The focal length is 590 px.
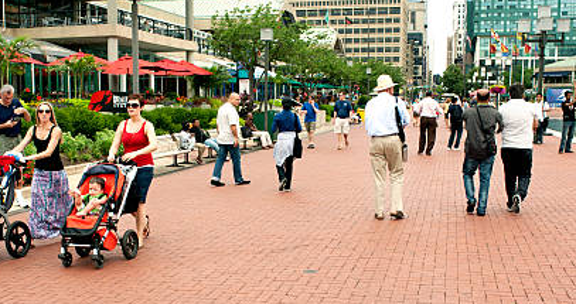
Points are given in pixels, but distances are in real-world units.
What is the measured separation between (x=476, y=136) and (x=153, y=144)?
4.61m

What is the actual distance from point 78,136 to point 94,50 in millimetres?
24566

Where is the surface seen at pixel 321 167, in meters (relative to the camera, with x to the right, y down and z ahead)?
(0.83, 0.38, 14.67)

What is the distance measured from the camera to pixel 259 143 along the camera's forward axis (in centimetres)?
2063

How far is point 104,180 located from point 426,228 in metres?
4.12

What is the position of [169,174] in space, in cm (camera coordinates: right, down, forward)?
(-269, 51, 1334)

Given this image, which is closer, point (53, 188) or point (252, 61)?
point (53, 188)

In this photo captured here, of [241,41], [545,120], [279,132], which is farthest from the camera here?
[241,41]

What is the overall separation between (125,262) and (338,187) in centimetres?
568

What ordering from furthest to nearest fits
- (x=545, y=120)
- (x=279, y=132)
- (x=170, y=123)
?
(x=545, y=120)
(x=170, y=123)
(x=279, y=132)

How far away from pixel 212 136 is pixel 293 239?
1317 centimetres

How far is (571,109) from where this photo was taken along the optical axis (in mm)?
17041

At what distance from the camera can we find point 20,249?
6632mm

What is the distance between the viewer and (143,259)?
21.4 ft

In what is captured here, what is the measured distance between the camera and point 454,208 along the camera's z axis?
920 cm

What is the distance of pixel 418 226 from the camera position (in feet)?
26.0

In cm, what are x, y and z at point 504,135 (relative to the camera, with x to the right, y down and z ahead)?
(315, -25, 878)

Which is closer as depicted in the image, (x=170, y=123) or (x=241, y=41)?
(x=170, y=123)

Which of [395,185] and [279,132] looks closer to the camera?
[395,185]

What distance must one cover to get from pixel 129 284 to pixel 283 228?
2.73 meters

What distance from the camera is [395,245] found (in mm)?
6957

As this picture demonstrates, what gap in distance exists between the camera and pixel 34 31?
3246 centimetres

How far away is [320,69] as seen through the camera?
44430 millimetres
